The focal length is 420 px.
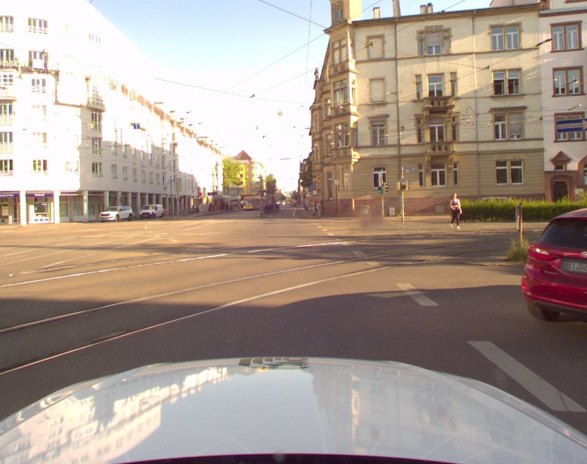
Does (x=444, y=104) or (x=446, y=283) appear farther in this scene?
(x=444, y=104)

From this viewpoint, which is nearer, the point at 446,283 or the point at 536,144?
the point at 446,283

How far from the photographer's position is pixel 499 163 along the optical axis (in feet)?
140

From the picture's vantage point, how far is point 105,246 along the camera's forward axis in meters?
15.9

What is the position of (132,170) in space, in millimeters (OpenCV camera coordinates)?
(-21400, -8057, 54227)

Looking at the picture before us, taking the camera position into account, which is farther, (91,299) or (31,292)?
(31,292)

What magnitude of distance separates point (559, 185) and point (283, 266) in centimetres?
3597

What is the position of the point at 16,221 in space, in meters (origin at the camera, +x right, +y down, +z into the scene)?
(-29.55, -1.08, 43.30)

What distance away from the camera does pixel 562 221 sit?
509 centimetres

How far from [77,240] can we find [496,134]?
3422 cm

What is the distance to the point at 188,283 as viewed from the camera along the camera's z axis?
8.02 m

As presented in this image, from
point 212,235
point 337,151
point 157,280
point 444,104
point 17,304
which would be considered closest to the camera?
point 17,304

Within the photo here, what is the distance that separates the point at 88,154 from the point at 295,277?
43268 mm

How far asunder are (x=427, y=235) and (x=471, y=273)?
9048 millimetres

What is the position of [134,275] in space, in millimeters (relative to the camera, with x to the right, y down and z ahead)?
(-3440, 898, 8970)

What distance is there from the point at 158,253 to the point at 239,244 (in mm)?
3273

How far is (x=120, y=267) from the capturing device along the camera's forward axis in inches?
405

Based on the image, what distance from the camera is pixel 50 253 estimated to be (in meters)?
13.7

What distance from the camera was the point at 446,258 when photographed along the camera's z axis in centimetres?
1083

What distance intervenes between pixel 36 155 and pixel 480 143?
42.4 metres

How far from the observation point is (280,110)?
33735 mm

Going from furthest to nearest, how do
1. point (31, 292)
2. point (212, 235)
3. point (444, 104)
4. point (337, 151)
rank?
point (337, 151), point (444, 104), point (212, 235), point (31, 292)

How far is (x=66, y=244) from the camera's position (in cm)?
1724
